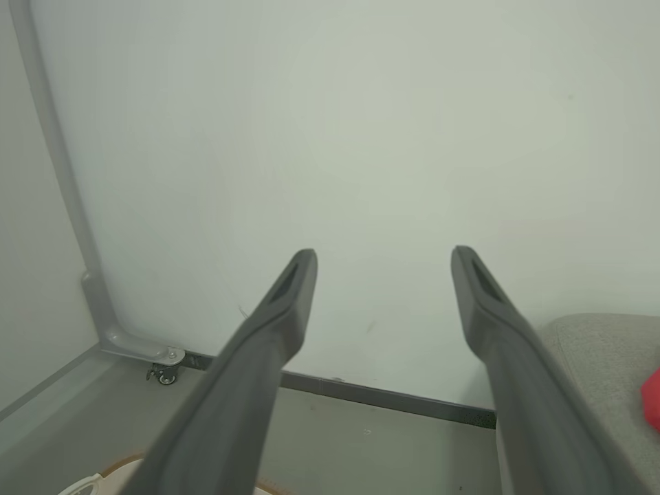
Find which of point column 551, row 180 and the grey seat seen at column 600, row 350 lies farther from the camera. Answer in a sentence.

Between point column 551, row 180 and the grey seat seen at column 600, row 350, the more distant from the lens is point column 551, row 180.

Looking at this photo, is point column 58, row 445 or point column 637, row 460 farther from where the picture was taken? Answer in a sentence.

As for point column 58, row 445 and point column 637, row 460, the farther away is point column 58, row 445.

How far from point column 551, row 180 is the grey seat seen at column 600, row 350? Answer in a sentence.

The grey seat seen at column 600, row 350 and point column 551, row 180 are 22.2 cm apart.

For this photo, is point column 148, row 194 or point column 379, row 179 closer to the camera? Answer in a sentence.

Comparing point column 148, row 194 and point column 379, row 179, the smaller distance from the camera belongs to point column 379, row 179.

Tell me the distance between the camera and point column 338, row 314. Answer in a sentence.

Point column 338, row 314 lies at roughly 64.9 cm from the camera.

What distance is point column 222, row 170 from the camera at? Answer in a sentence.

The camera depth at point column 222, row 170 is 59.9 cm.

